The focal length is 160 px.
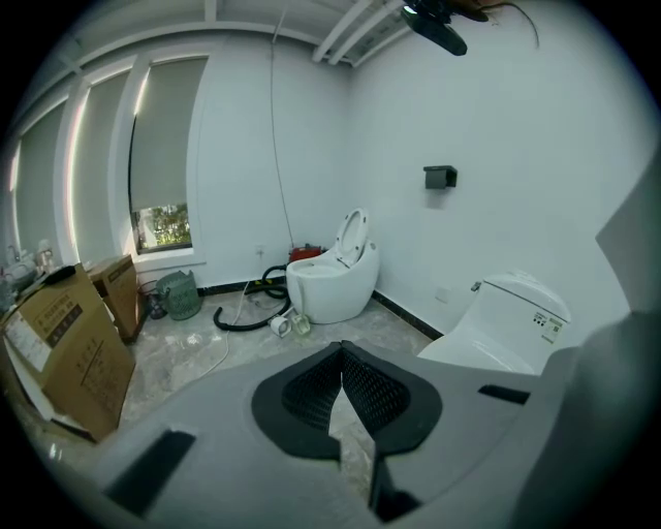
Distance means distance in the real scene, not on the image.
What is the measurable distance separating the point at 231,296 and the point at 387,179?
1726 millimetres

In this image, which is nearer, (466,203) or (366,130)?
(466,203)

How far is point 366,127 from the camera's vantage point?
45.29 inches

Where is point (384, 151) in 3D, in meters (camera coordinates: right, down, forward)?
(0.405, -0.919, 1.059)

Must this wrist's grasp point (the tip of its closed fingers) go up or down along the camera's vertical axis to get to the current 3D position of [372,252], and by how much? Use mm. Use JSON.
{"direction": "up", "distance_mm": 134}

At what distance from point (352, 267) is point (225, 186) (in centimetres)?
126.0

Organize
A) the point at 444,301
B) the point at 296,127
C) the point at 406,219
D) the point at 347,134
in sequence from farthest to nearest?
the point at 347,134 > the point at 296,127 > the point at 406,219 > the point at 444,301

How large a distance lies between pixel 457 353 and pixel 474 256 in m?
0.61

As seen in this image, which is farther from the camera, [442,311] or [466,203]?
[442,311]

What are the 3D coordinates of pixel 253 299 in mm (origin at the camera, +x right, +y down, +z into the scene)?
(-744, 315, 1315)

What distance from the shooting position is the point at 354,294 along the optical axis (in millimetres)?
1031

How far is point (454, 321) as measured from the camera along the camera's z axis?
80.8 centimetres

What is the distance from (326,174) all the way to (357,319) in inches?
55.09

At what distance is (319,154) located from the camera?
133.7 cm

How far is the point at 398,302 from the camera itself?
121.4 cm

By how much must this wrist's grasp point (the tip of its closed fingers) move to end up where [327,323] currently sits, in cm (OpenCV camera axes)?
(-5.7, 38.1, 98.7)

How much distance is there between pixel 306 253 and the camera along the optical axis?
136.1 cm

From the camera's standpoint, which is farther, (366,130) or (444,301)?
(366,130)

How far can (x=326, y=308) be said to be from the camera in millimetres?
999

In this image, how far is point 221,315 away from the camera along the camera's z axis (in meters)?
1.04

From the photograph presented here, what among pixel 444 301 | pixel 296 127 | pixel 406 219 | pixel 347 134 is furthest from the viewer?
pixel 347 134

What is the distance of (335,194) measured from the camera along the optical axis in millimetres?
1546

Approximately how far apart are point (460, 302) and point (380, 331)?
0.56 metres

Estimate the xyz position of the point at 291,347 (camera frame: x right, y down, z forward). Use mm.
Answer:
(-263, 511, 871)

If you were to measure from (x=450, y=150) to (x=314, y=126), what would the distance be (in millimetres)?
1237

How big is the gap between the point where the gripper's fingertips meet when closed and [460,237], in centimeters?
97.3

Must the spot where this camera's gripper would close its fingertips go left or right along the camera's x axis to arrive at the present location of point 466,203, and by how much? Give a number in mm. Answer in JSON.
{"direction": "right", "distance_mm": 718}
